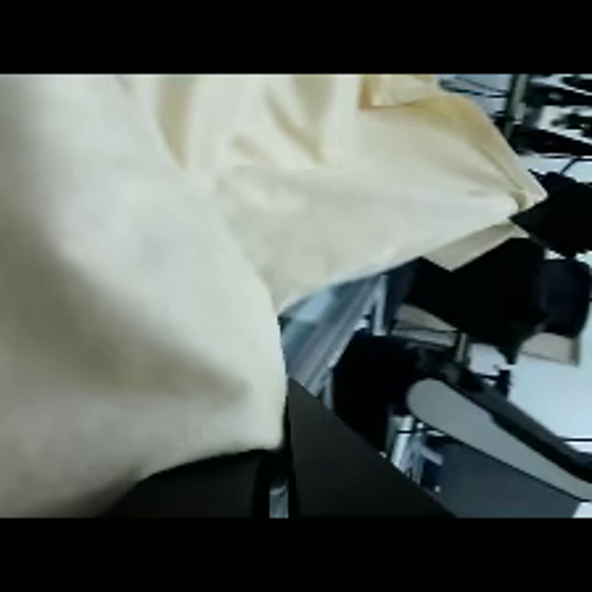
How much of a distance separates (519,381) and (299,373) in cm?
434.9

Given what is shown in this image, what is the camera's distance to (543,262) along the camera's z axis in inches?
69.51

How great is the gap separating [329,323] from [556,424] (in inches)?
163.73

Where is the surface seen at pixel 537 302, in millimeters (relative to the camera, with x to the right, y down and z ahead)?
(749, -9, 1815)

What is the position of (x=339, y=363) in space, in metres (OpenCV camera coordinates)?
(0.075, 0.068, 0.744)

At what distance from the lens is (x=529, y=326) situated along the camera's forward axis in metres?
1.858

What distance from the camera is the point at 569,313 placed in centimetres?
185.8

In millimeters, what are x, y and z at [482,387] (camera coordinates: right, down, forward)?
(242, 96, 746)

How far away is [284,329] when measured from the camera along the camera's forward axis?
1.962ft

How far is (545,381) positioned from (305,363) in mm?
4390

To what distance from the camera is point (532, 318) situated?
184.1 cm

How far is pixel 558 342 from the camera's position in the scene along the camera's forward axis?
15.766 feet

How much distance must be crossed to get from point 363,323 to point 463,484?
1.082 m

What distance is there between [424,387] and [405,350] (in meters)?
0.050

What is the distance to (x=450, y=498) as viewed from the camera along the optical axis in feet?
5.921

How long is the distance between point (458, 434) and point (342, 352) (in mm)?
160

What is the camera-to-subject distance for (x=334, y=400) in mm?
755

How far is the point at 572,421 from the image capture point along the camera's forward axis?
4.371 metres
